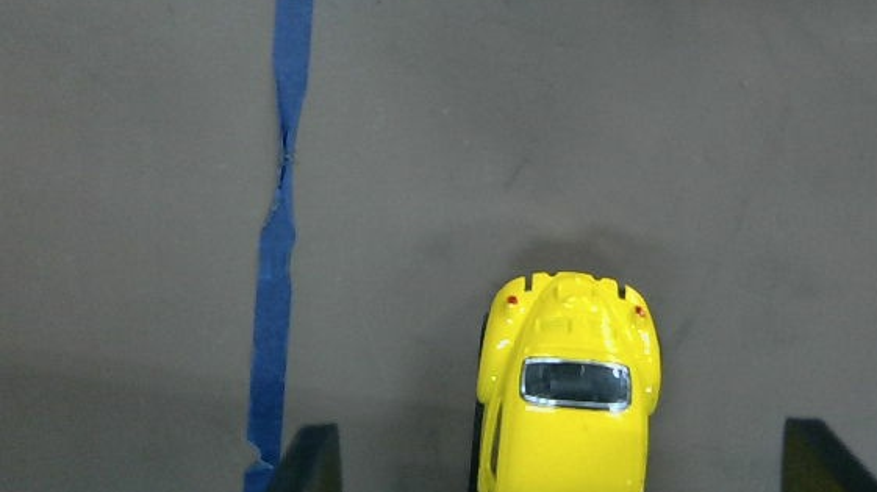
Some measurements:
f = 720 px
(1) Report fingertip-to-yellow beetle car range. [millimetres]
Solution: Roughly 14 mm
